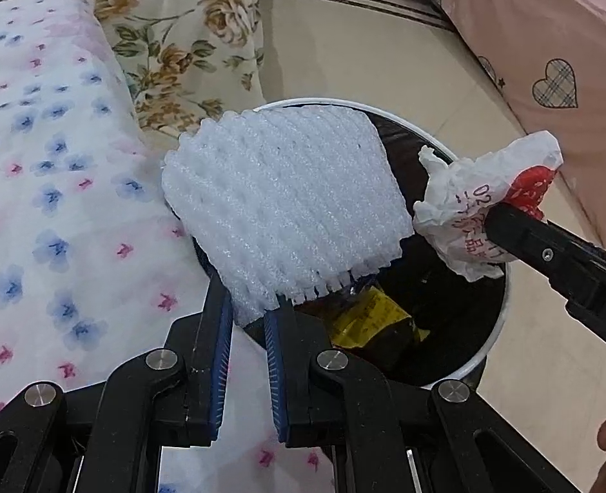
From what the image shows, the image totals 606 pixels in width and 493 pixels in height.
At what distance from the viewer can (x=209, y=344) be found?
8.7cm

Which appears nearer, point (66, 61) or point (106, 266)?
point (106, 266)

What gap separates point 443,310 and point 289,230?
19.5 centimetres

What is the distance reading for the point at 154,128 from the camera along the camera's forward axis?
32.53 inches

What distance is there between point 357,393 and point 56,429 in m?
0.057

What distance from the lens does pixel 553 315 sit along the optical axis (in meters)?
0.874

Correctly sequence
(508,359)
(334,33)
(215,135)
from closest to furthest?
(215,135)
(508,359)
(334,33)

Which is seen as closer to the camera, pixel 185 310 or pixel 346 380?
pixel 346 380

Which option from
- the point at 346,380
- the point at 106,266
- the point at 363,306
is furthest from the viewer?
the point at 363,306

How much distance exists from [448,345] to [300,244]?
0.165 m

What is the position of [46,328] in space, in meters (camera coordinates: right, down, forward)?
(-0.092, 0.034, 0.123)

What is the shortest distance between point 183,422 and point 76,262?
0.330ft

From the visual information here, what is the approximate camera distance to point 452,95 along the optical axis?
1.283 meters

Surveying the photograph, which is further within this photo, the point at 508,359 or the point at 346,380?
the point at 508,359

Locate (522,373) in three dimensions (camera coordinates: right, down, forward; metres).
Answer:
(0.493, 0.297, 0.760)

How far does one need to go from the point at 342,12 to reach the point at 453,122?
706mm

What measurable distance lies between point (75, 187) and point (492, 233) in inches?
7.32

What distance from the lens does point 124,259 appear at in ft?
0.478

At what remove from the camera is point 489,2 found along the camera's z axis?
1293 mm

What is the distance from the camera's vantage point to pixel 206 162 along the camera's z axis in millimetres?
100

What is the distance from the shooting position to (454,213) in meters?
0.164

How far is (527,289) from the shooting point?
0.893 m

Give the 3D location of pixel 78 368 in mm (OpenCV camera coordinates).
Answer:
(-76, 46, 119)
